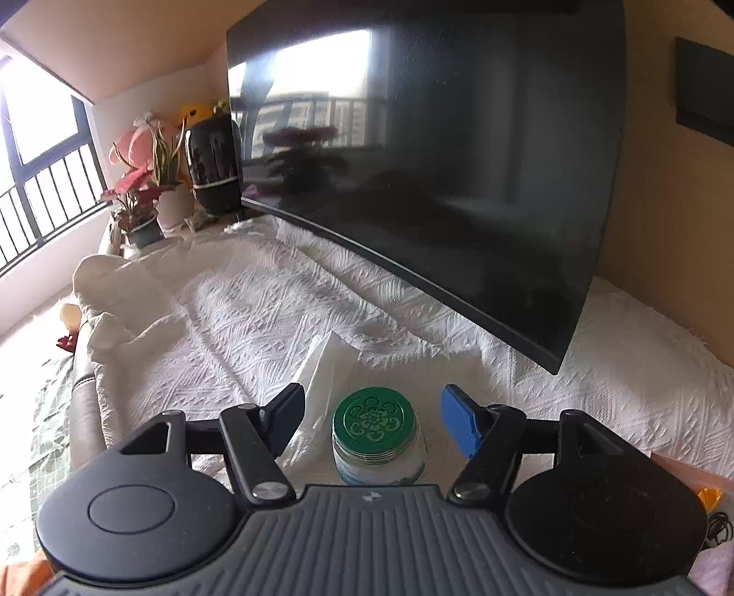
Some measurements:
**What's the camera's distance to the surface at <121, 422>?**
35.2 centimeters

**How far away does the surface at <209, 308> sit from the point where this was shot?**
53.1 centimeters

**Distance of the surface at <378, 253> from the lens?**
44.0 centimeters

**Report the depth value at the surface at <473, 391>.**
36.0 centimeters

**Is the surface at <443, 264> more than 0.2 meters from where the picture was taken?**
Yes

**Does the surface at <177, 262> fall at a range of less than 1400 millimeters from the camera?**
Yes

